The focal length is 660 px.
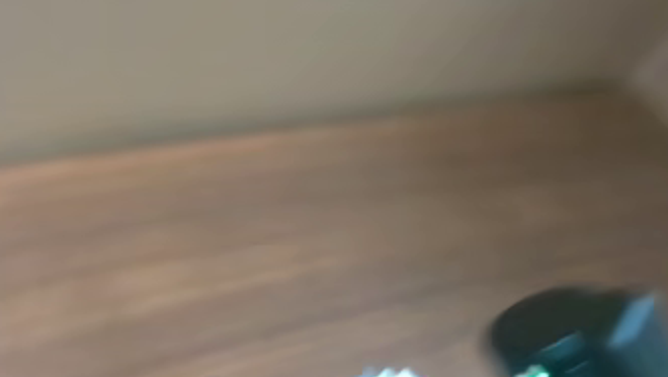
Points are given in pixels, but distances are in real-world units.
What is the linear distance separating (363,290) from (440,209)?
0.500 ft

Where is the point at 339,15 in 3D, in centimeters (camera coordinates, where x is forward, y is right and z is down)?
(64.8, 0.3, -16.7)

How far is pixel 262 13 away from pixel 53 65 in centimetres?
18.9

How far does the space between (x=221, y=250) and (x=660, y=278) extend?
487 mm

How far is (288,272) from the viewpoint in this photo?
594 millimetres

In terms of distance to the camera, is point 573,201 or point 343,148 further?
point 573,201

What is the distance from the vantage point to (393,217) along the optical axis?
26.95 inches

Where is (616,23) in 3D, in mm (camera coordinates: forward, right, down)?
(895, 361, -211)

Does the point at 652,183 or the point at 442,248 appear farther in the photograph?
the point at 652,183

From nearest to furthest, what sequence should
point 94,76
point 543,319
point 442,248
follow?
point 543,319, point 94,76, point 442,248

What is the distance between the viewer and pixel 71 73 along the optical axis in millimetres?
547

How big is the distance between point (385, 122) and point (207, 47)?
259 mm

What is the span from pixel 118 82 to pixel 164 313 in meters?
0.211

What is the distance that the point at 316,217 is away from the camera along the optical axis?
2.136 ft

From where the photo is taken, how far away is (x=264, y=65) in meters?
0.652

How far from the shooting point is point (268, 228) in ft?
2.039

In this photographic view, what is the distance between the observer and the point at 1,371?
452 millimetres

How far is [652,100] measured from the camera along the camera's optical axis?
1009mm

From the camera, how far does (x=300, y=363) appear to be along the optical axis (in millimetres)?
536

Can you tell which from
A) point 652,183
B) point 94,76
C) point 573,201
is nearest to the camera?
point 94,76

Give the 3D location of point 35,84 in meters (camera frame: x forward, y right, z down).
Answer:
(0.537, -0.253, -0.089)

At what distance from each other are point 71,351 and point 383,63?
445mm

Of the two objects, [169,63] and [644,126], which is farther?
[644,126]
